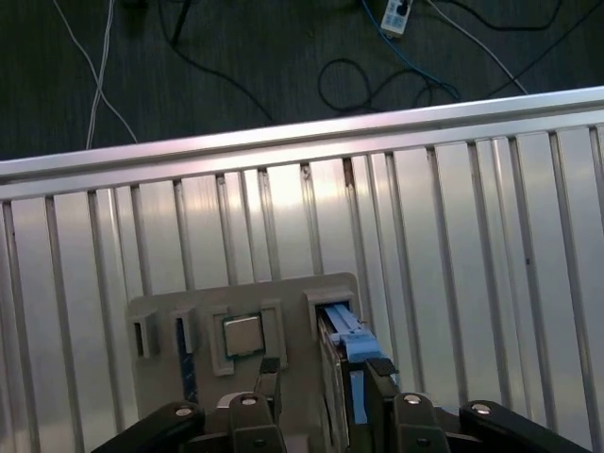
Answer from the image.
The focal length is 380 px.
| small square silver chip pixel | (243,334) |
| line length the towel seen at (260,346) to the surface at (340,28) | Towel not found |
